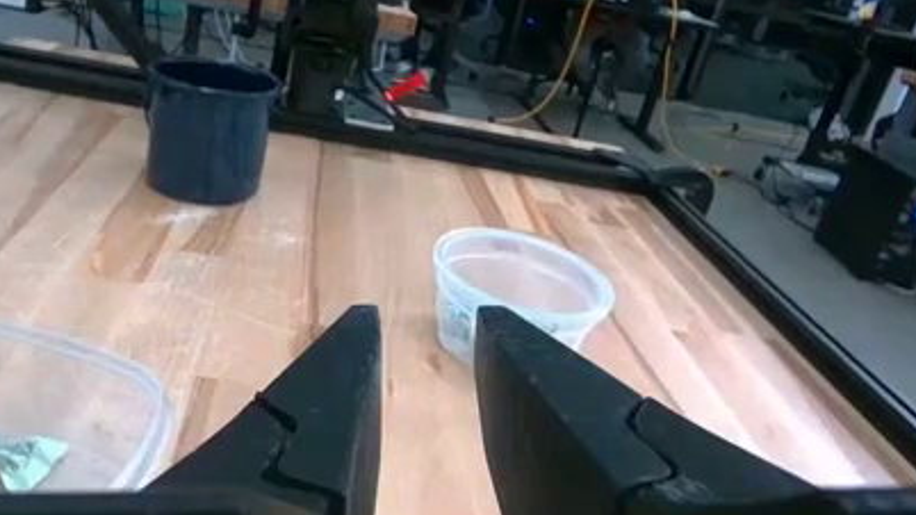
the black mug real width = 8 cm
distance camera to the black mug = 51 cm
